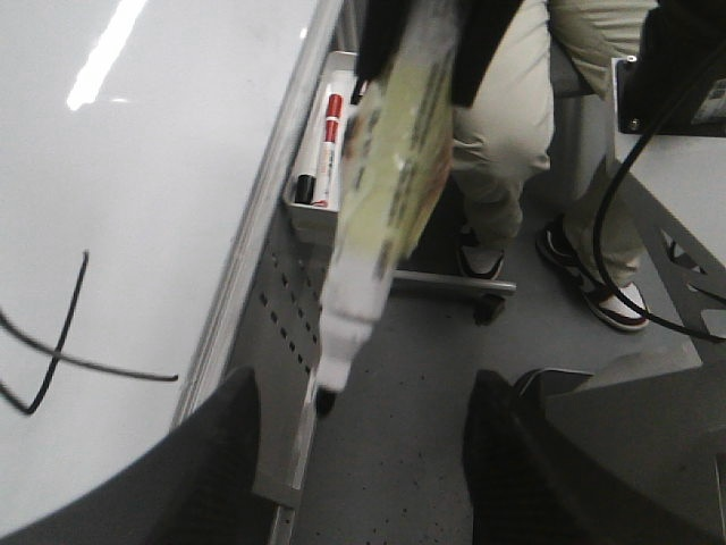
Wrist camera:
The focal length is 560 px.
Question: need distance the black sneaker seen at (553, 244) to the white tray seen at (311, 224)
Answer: Approximately 0.809 meters.

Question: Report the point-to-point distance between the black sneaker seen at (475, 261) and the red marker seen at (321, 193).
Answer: That's roughly 0.725 meters.

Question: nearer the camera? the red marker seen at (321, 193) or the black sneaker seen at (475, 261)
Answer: The closer one is the red marker.

